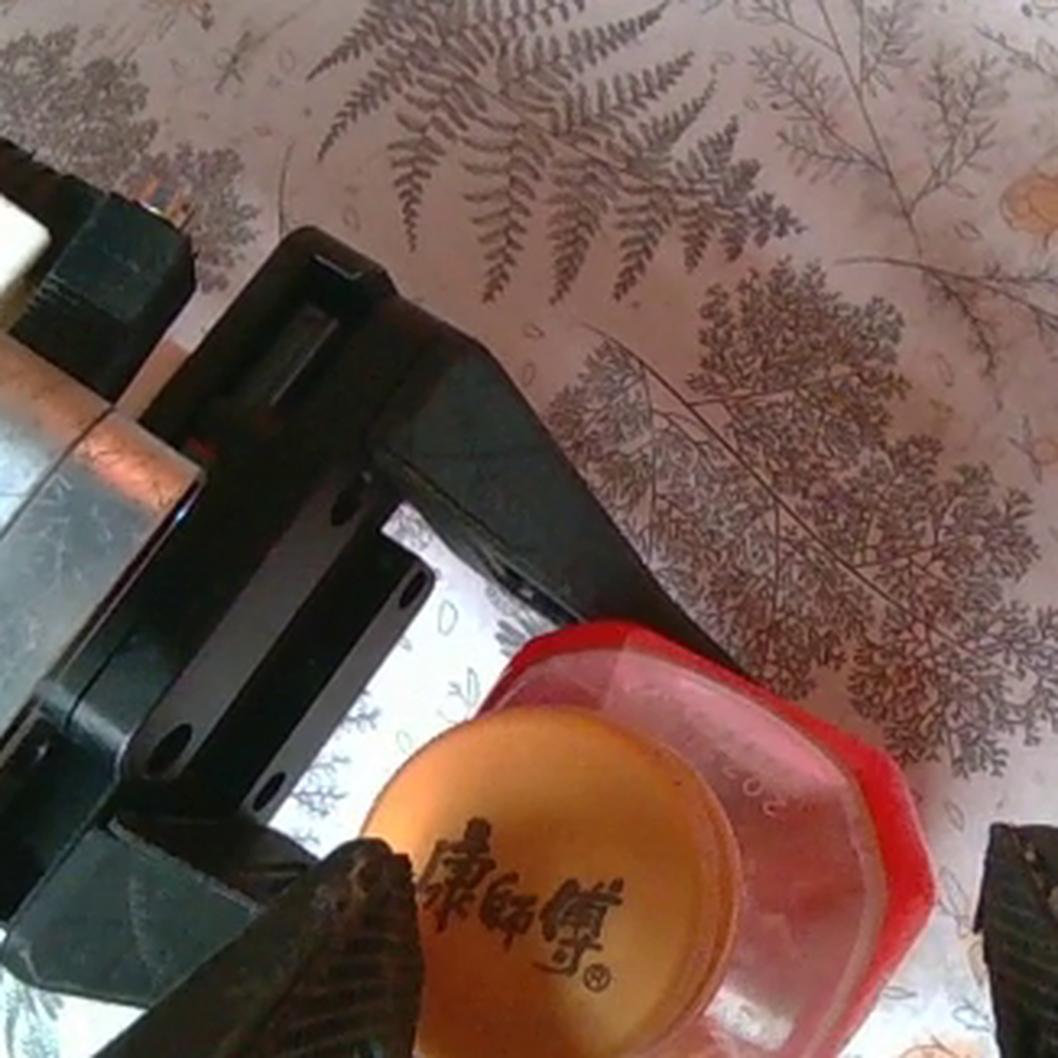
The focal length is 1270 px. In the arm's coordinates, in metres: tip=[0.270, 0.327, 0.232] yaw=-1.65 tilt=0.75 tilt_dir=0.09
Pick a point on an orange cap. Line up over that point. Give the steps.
Orange cap: pixel (553, 900)
Going straight down, the gripper lands at: (702, 894)
Error right in the picture ≈ -0.012 m
Error up in the picture ≈ 0.000 m
Picture right, in the arm's axes = (cos(yaw), sin(yaw)) = (cos(-1.65), sin(-1.65)) = (-0.079, -0.997)
Picture up, in the arm's axes = (-sin(yaw), cos(yaw)) = (0.997, -0.079)
Move = error right * picture right + error up * picture up = -0.012 * (-0.079, -0.997) + 0.000 * (0.997, -0.079) = (0.001, 0.012) m
Target = tip + move = (0.270, 0.327) + (0.001, 0.012) = (0.271, 0.339) m
Distance to move = sqrt(0.001^2 + 0.012^2) = 0.012 m
Lined up before the move (within 0.02 m)? 0.012 < 0.02, so yes
